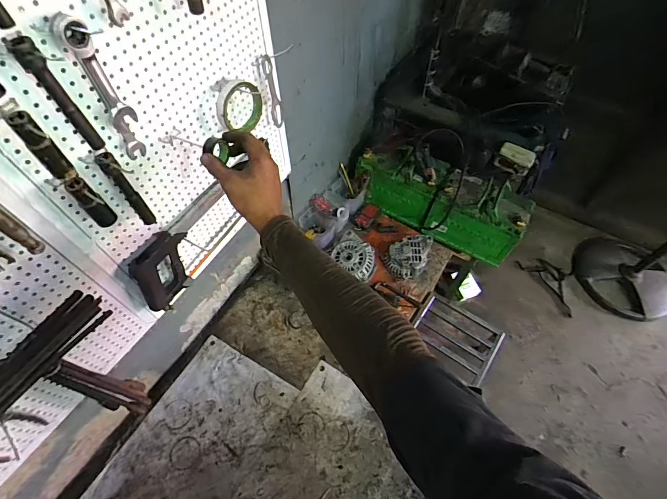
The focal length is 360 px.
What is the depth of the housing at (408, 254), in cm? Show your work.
Endpoints: (383, 257), (429, 257)
Actual size ~ 15.0 cm
Size in pixels = 429 - 383 = 46 px
Distance = focal length * actual size / size in pixels = 360 * 15.0 / 46 = 117.4 cm
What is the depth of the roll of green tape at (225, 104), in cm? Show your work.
Endpoints: (239, 80), (239, 130)
Actual size ~ 8.7 cm
Size in pixels = 130 - 80 = 50 px
Distance = focal length * actual size / size in pixels = 360 * 8.7 / 50 = 62.6 cm
